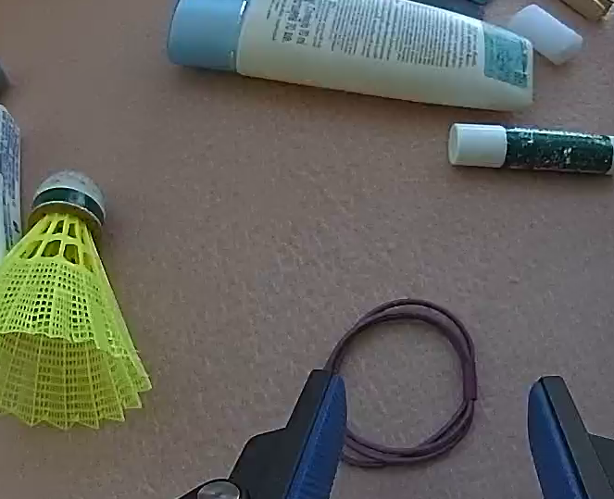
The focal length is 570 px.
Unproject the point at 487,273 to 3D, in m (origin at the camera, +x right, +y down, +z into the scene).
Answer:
(0.061, 0.008, 0.188)

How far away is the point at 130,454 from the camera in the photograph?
0.165m

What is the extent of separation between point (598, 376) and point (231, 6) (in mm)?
188

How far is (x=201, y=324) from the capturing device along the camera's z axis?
0.597 feet

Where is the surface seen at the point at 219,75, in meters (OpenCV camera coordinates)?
(-0.037, -0.069, 0.222)

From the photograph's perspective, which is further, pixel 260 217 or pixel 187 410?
pixel 260 217

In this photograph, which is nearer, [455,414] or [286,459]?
[286,459]

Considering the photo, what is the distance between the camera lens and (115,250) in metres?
0.192

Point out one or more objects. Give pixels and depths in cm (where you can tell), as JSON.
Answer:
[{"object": "white cap", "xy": [479, 146], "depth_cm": 19.4}, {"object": "counter", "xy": [268, 255], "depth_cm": 19.1}, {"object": "blue cap", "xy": [351, 42], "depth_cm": 19.7}, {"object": "small white block", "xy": [550, 34], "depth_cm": 22.0}, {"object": "purple rubber band", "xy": [411, 384]}, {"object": "yellow-green shuttlecock", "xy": [50, 319], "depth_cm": 13.0}]

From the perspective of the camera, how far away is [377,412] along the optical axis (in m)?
0.170

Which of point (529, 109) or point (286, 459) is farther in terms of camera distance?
point (529, 109)

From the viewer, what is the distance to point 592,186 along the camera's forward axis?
201 mm

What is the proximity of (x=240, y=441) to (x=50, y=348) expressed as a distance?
0.067m

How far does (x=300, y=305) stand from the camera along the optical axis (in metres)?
0.184

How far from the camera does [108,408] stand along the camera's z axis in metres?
0.168

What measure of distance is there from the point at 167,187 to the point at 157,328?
51 millimetres

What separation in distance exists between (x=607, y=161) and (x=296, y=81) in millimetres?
122

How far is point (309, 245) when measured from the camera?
7.58 inches
